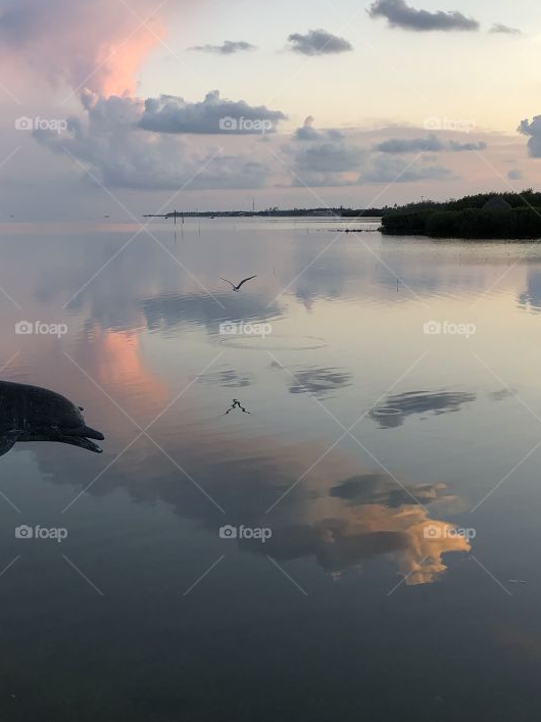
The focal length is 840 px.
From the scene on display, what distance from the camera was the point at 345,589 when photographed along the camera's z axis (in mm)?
11386

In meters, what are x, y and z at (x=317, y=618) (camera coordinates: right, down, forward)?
(0.56, 3.09, 10.67)

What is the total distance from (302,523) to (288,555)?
1082 millimetres

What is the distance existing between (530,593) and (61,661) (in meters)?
5.83

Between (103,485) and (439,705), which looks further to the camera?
(103,485)

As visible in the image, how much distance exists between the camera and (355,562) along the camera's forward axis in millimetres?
12165

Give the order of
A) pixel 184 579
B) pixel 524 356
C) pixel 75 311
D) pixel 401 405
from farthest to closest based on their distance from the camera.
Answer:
pixel 75 311, pixel 524 356, pixel 401 405, pixel 184 579

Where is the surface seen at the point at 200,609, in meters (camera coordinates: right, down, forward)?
(-0.89, 3.07, 10.91)

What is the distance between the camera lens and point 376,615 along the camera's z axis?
10748 mm

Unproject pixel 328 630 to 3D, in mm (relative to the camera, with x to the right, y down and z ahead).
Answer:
(662, 3142, 10394)

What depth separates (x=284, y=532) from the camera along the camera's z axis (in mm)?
13082

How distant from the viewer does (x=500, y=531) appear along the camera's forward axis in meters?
13.1

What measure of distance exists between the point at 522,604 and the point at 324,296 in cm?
3196

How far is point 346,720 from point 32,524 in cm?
640

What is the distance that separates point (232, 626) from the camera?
414 inches

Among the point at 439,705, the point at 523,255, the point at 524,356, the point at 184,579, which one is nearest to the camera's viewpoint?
the point at 439,705

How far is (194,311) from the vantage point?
35.7 meters

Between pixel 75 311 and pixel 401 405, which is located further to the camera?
pixel 75 311

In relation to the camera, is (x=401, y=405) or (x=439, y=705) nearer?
(x=439, y=705)

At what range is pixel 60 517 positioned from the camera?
13.6 metres

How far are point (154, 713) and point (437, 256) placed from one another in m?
66.7

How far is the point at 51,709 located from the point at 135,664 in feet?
3.54

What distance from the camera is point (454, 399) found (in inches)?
833
